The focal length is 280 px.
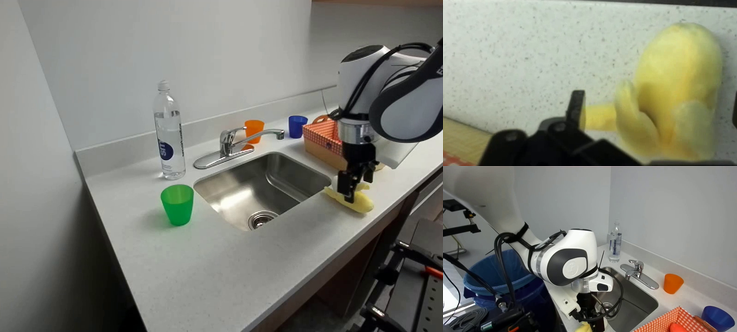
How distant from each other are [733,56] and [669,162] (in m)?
0.116

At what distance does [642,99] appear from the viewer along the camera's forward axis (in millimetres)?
172

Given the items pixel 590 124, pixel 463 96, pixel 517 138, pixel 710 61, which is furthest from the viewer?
pixel 463 96

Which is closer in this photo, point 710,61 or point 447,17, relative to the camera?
point 710,61

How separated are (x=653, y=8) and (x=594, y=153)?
0.139 m

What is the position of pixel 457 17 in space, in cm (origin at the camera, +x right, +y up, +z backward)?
(-11.8, 5.8, -25.0)

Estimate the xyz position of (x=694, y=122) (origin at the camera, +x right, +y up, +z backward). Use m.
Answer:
(0.056, -0.021, -0.147)

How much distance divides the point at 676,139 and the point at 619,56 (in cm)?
8.6

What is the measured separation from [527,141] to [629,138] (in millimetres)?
70

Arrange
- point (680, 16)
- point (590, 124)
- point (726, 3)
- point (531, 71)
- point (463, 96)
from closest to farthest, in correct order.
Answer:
point (680, 16) → point (590, 124) → point (531, 71) → point (463, 96) → point (726, 3)

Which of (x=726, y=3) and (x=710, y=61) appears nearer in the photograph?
(x=710, y=61)

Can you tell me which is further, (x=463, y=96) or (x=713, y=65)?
(x=463, y=96)

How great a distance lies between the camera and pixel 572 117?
0.127 metres

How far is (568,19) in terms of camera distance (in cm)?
22.1

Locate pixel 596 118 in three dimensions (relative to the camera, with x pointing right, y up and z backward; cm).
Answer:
(0.5, -2.7, -21.1)

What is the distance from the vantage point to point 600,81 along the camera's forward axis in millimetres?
225

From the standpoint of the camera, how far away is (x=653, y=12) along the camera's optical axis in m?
0.200

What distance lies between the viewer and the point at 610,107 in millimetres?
214

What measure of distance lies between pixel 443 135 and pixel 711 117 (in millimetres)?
206

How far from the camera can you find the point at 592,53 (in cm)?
22.2

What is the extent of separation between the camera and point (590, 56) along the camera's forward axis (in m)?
0.223

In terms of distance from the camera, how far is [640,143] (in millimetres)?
162

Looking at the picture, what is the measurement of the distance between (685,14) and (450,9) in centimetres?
20.2
